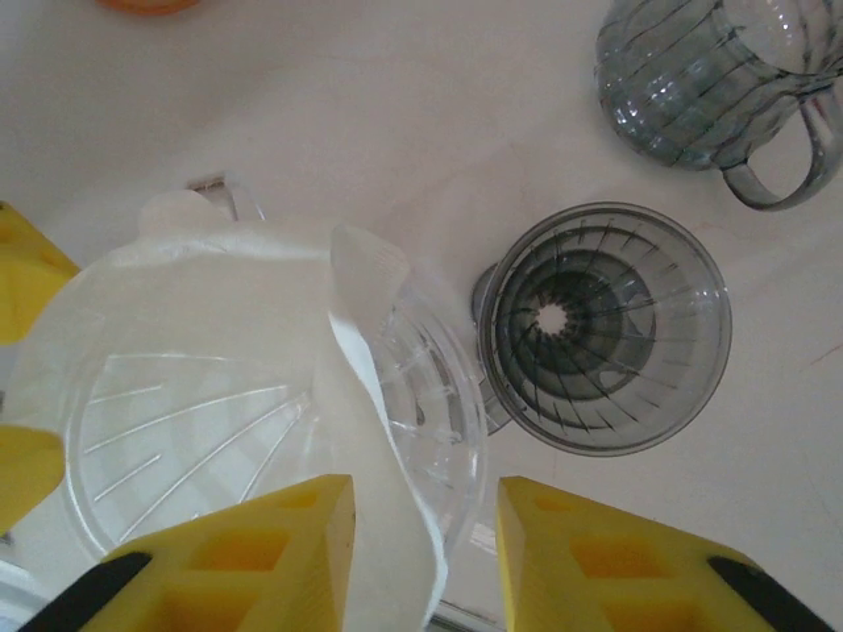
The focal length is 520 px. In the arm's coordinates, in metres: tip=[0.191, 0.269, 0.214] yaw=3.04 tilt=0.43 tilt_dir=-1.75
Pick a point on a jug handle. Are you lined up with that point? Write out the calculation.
Jug handle: pixel (821, 111)
Spot straight below the gripper: (411, 362)
Gap right in the picture ≈ 0.166 m
Gap up in the picture ≈ 0.114 m
Picture right, in the arm's axes = (cos(yaw), sin(yaw)) = (cos(3.04), sin(3.04)) = (-0.995, 0.101)
Picture up, in the arm's axes = (-sin(yaw), cos(yaw)) = (-0.101, -0.995)
Move = gap right · picture right + gap up · picture up = 0.166 · (-0.995, 0.101) + 0.114 · (-0.101, -0.995) = (-0.177, -0.097) m
Goal = tip + move = (0.191, 0.269) + (-0.177, -0.097) = (0.014, 0.172) m
Distance to move = √((-0.177)² + (-0.097)²) = 0.202 m
Lined up (within 0.02 m)? 0.202 ≥ 0.02, so no
